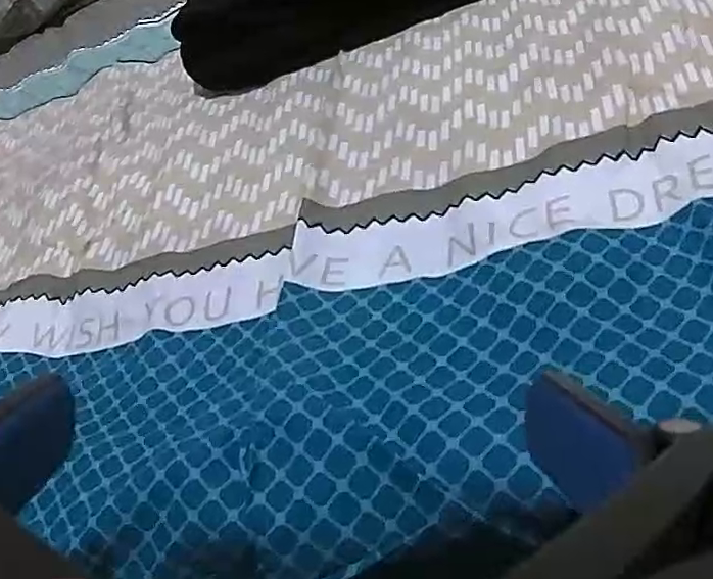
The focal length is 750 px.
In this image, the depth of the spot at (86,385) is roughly 0.36 m.
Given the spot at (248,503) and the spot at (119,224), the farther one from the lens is the spot at (119,224).
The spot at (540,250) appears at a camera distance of 0.29 m.
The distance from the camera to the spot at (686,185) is 0.28 m.
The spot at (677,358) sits 0.24 m from the camera.
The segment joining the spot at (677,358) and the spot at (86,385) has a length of 0.27 m.
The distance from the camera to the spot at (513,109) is 0.36 m.
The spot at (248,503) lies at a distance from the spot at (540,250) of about 0.14 m.
